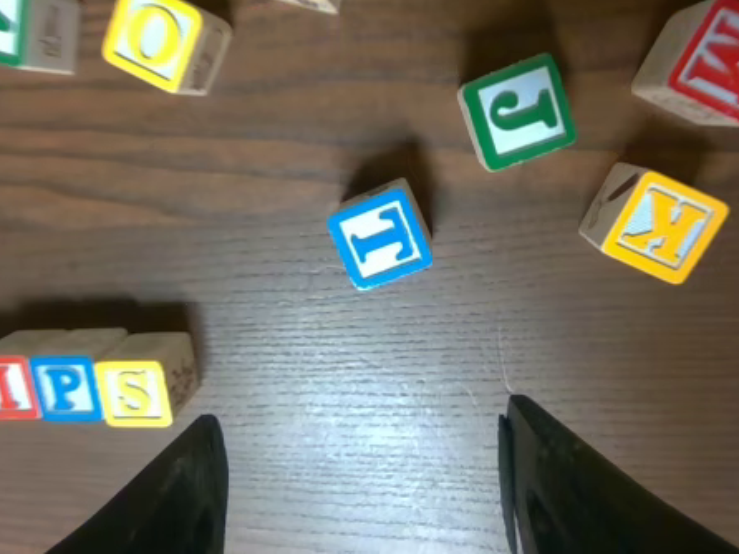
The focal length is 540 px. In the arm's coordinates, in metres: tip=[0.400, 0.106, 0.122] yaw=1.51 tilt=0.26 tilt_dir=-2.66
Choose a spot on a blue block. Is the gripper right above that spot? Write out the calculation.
Blue block: pixel (376, 224)
Going straight down, the gripper lands at: (388, 292)
Offset right in the picture ~ -0.004 m
Offset up in the picture ~ 0.024 m
Picture right, in the arm's axes = (cos(yaw), sin(yaw)) = (cos(1.51), sin(1.51)) = (0.061, 0.998)
Picture up, in the arm's axes = (-sin(yaw), cos(yaw)) = (-0.998, 0.061)
Move = offset right * picture right + offset up * picture up = -0.004 * (0.061, 0.998) + 0.024 * (-0.998, 0.061) = (-0.024, -0.003) m
Goal = tip + move = (0.400, 0.106) + (-0.024, -0.003) = (0.376, 0.103) m
Length of the move = sqrt((-0.024)**2 + (-0.003)**2) = 0.024 m
Lined up (within 0.02 m)? 0.024 >= 0.02, so no
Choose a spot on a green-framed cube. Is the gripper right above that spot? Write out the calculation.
Green-framed cube: pixel (512, 103)
Going straight down, the gripper lands at: (388, 292)
Offset right in the picture ~ 0.039 m
Offset up in the picture ~ 0.065 m
Picture right, in the arm's axes = (cos(yaw), sin(yaw)) = (cos(1.51), sin(1.51)) = (0.061, 0.998)
Picture up, in the arm's axes = (-sin(yaw), cos(yaw)) = (-0.998, 0.061)
Move = offset right * picture right + offset up * picture up = 0.039 * (0.061, 0.998) + 0.065 * (-0.998, 0.061) = (-0.062, 0.043) m
Goal = tip + move = (0.400, 0.106) + (-0.062, 0.043) = (0.338, 0.149) m
Length of the move = sqrt((-0.062)**2 + 0.043**2) = 0.075 m
Lined up (within 0.02 m)? 0.075 >= 0.02, so no
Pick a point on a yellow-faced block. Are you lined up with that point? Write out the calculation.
Yellow-faced block: pixel (653, 221)
Going straight down, the gripper lands at: (388, 292)
Offset right in the picture ~ 0.086 m
Offset up in the picture ~ 0.028 m
Picture right, in the arm's axes = (cos(yaw), sin(yaw)) = (cos(1.51), sin(1.51)) = (0.061, 0.998)
Picture up, in the arm's axes = (-sin(yaw), cos(yaw)) = (-0.998, 0.061)
Move = offset right * picture right + offset up * picture up = 0.086 * (0.061, 0.998) + 0.028 * (-0.998, 0.061) = (-0.023, 0.088) m
Goal = tip + move = (0.400, 0.106) + (-0.023, 0.088) = (0.377, 0.194) m
Length of the move = sqrt((-0.023)**2 + 0.088**2) = 0.091 m
Lined up (within 0.02 m)? 0.091 >= 0.02, so no
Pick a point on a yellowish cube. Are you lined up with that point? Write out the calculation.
Yellowish cube: pixel (166, 40)
Going straight down, the gripper lands at: (388, 292)
Offset right in the picture ~ -0.078 m
Offset up in the picture ~ 0.086 m
Picture right, in the arm's axes = (cos(yaw), sin(yaw)) = (cos(1.51), sin(1.51)) = (0.061, 0.998)
Picture up, in the arm's axes = (-sin(yaw), cos(yaw)) = (-0.998, 0.061)
Move = offset right * picture right + offset up * picture up = -0.078 * (0.061, 0.998) + 0.086 * (-0.998, 0.061) = (-0.091, -0.073) m
Goal = tip + move = (0.400, 0.106) + (-0.091, -0.073) = (0.309, 0.033) m
Length of the move = sqrt((-0.091)**2 + (-0.073)**2) = 0.117 m
Lined up (within 0.02 m)? 0.117 >= 0.02, so no
